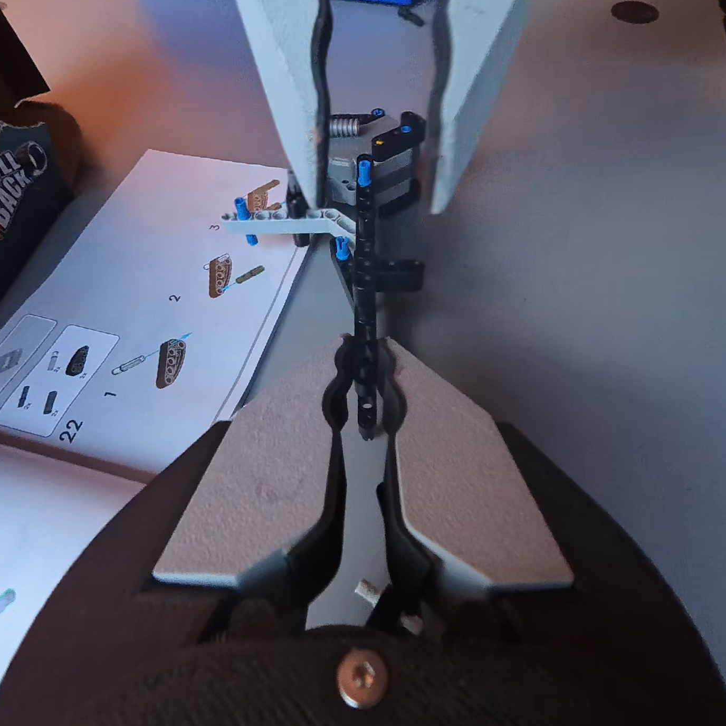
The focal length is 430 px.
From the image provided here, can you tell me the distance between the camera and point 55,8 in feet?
1.256

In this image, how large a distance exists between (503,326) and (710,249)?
0.400ft

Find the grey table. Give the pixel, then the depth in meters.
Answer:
[573,369], 0.189 meters

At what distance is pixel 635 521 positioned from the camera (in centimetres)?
15.5

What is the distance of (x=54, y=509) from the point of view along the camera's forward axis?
138 millimetres

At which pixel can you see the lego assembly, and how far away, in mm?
[368, 254], 149 mm

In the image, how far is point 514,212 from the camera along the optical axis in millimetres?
239

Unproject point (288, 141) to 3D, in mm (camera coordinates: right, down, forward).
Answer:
(-19, -58, 116)

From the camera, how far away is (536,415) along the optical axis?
179mm

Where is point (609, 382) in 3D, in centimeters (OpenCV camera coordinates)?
(10.9, 0.9, 18.5)

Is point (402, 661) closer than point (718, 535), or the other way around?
point (402, 661)

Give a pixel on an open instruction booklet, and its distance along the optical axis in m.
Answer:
(107, 314), 0.212 m

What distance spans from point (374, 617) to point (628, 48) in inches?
16.08

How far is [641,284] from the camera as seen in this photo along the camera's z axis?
211 millimetres

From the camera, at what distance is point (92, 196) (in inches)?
10.16

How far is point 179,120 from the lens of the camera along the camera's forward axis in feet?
0.962

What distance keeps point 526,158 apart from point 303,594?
0.273m

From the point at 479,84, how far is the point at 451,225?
0.133 m
